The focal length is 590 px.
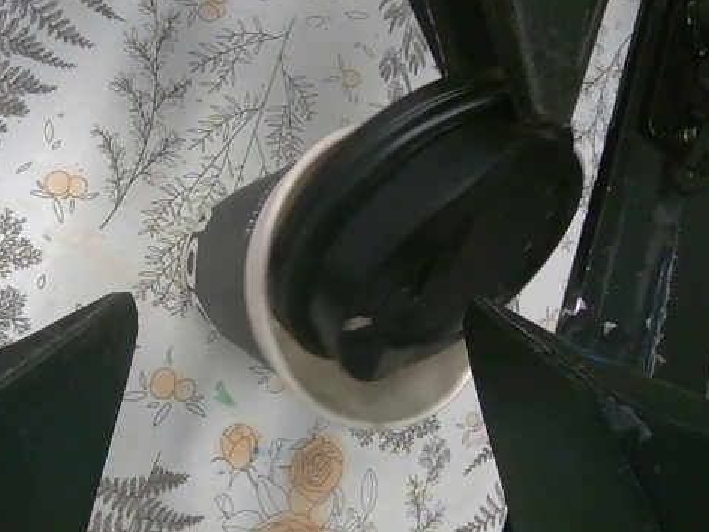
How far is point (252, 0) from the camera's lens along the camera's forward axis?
274 mm

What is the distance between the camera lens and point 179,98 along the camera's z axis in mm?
256

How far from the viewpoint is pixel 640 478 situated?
7.7cm

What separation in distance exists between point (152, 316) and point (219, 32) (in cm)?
13.5

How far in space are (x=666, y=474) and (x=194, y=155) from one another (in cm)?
22.8

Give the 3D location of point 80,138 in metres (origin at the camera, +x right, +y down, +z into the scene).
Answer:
(-0.115, -0.054, 0.236)

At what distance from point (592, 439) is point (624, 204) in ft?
1.07

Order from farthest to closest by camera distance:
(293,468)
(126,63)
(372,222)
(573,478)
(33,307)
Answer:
(293,468) > (126,63) > (33,307) > (372,222) > (573,478)

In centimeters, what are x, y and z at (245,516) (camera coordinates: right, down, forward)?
(-4.8, 11.0, 26.0)

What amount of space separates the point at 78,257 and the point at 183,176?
57mm

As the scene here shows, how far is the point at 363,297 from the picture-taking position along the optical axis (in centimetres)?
13.2

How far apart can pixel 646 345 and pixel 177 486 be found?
29.1cm

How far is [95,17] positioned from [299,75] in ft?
0.32

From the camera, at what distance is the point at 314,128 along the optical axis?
28.6 centimetres

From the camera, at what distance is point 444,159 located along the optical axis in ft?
0.41

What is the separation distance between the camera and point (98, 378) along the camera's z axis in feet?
0.39

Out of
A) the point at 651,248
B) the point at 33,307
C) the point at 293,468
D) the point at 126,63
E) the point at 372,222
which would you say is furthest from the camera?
the point at 651,248

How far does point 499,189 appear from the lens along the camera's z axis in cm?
12.9

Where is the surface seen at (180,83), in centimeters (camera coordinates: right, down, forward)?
(-7.9, -8.3, 25.7)

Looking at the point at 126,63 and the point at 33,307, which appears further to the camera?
the point at 126,63

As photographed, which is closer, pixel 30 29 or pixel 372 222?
pixel 372 222

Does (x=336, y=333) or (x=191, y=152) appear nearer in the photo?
(x=336, y=333)

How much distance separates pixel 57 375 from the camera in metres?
0.10
